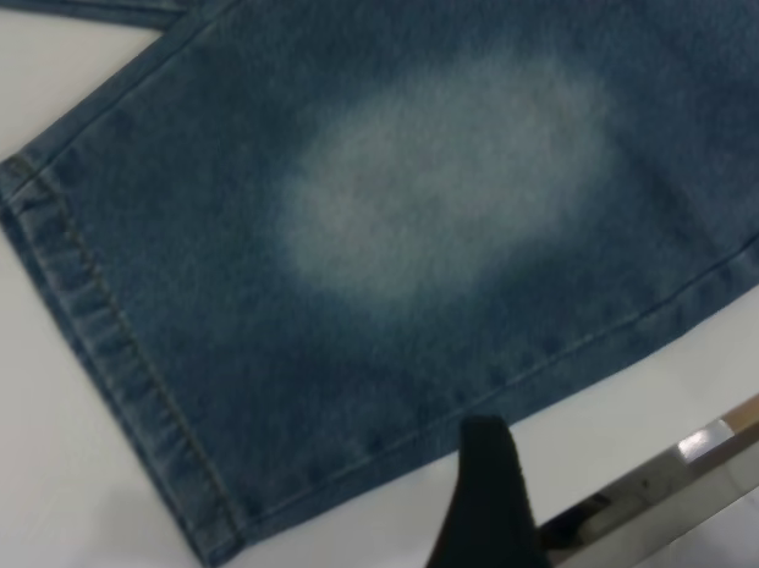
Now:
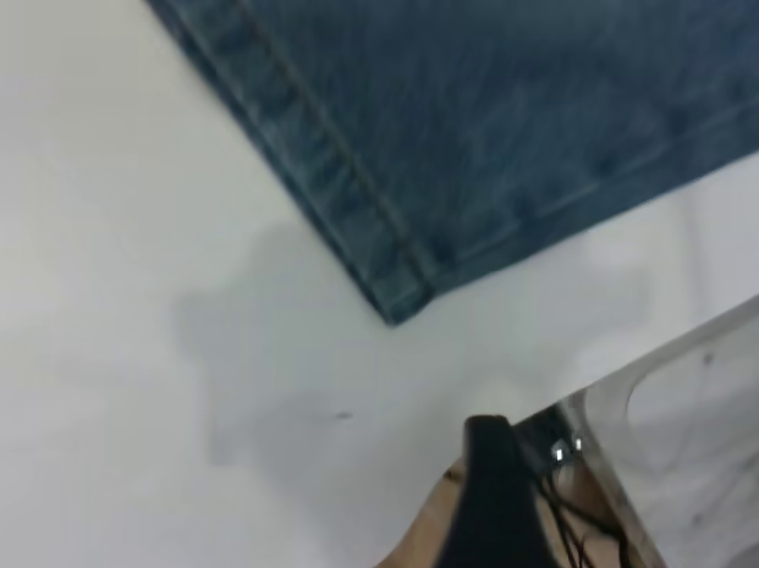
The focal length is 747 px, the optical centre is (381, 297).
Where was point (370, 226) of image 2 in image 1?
[200, 486]
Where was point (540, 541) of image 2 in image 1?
on the gripper
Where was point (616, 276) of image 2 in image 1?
[383, 536]
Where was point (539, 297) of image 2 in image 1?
[326, 550]
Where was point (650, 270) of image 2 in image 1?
[408, 532]
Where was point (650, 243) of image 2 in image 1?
[407, 511]
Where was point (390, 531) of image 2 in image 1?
out of view
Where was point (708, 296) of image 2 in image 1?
hidden
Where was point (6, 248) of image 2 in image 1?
out of view
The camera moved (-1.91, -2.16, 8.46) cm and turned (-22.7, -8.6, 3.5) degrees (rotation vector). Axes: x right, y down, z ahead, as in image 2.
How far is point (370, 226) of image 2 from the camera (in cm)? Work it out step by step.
Match in image 1: (200, 486)
Lens distortion: small
Corrected for the turn = (200, 486) rotated by (22.7, 8.6, -3.5) degrees = (322, 191)
Disparity in x = 322 − 370 = -48 px
Pixels from centre = 322 − 381 = -59 px
Depth = (focal length × move right − pixels from centre × move ahead) / disparity = (747 × (-1.91) − (-59) × 8.46) / (-48) = (-1426.77 − (-499.14)) / (-48) = -927.63 / (-48) = 19.3 cm
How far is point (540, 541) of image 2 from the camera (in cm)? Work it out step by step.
Match in image 1: it moves with the camera, so can't triangulate
Estimated depth ≈ 8.9 cm
